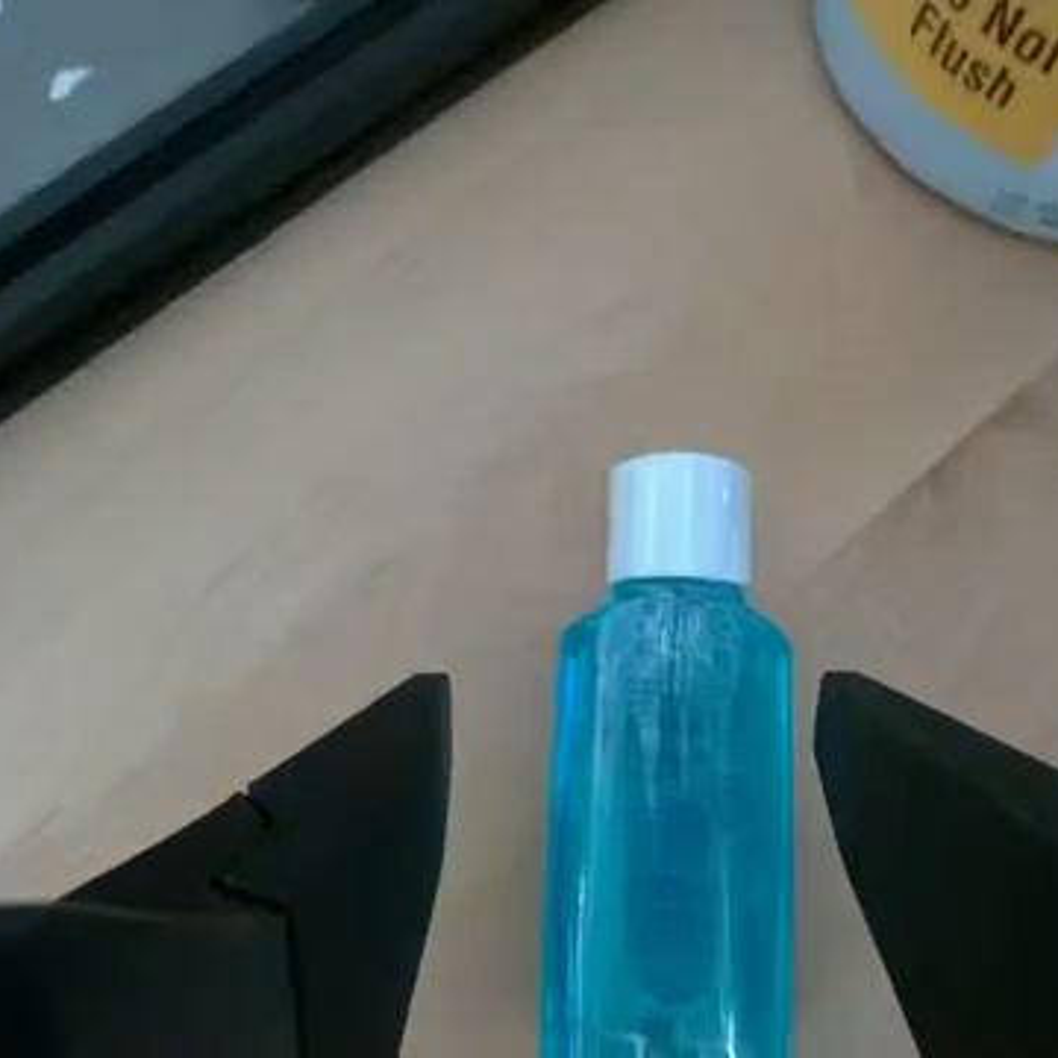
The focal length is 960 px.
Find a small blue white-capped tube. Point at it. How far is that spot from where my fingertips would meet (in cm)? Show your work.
Where the fingertips would meet: pixel (630, 704), depth ~ 11.0 cm
Small blue white-capped tube: pixel (674, 794), depth ~ 12.9 cm
Ahead = object depth - fingertip depth = 12.9 - 11.0 = 1.9 cm
Right of the fingertips ~ 0.8 cm
Down from the fingertips ~ 1.6 cm
Distance = sqrt(ahead**2 + right**2 + down**2) = sqrt(1.9**2 + 0.8**2 + 1.6**2) = 2.6 cm
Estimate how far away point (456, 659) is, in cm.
15.4
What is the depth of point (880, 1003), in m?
0.14
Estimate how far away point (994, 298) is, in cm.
17.0
